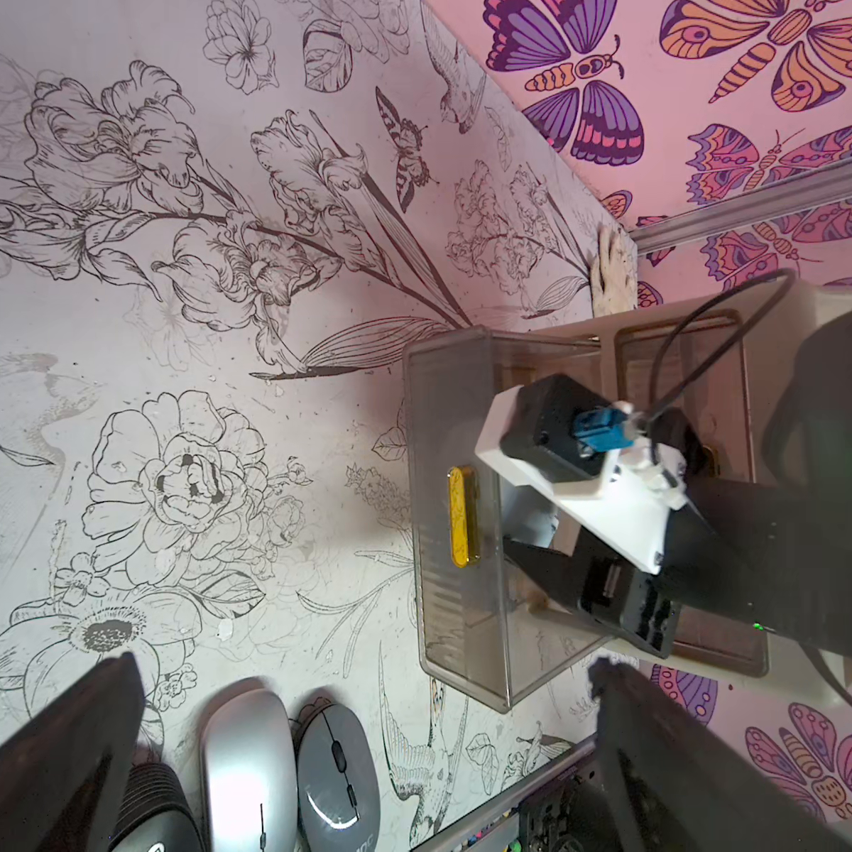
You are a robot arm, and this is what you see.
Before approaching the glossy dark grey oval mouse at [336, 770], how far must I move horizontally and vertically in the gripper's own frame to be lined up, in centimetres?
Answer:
Move the gripper 2.1 cm to the left and 24.2 cm down.
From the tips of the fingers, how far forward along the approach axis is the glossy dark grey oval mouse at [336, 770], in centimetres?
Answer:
About 11.7 cm, forward only.
